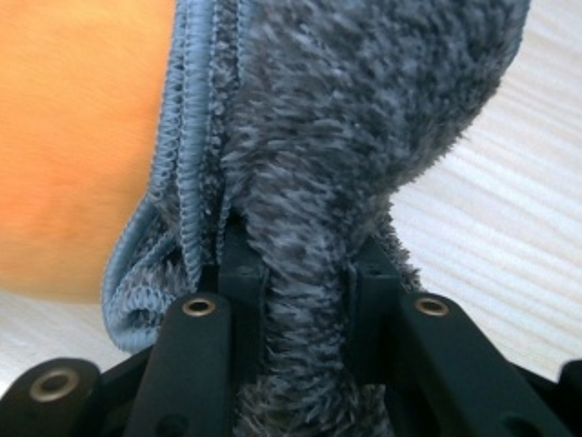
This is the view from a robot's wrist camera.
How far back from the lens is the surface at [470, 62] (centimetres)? 6.8
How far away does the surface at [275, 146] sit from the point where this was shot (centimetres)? 7.3
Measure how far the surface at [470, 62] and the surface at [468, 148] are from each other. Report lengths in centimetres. 16.5
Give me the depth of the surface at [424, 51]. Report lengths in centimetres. 6.6
